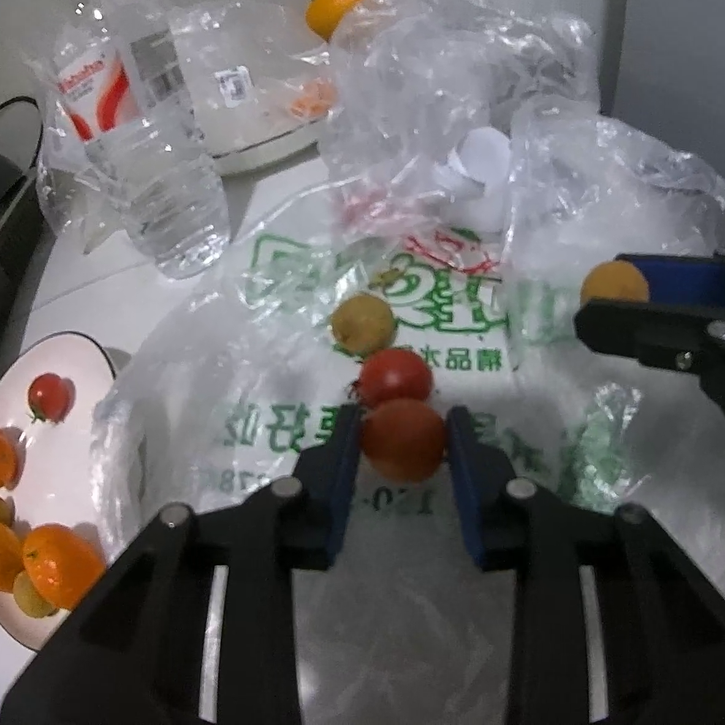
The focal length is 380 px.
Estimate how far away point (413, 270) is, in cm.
19.6
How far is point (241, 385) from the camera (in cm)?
15.3
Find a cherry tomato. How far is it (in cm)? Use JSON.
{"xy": [404, 438], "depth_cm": 11.0}
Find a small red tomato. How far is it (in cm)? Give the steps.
Location: (391, 374)
Endpoints: (357, 381), (430, 370)
Size in pixels = √((430 - 357)² + (381 - 370)²) = 74 px
Actual size ≈ 2.7 cm
Depth = focal length · actual size / size in pixels = 380 · 2.7 / 74 = 13.9 cm
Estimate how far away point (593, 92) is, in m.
0.16
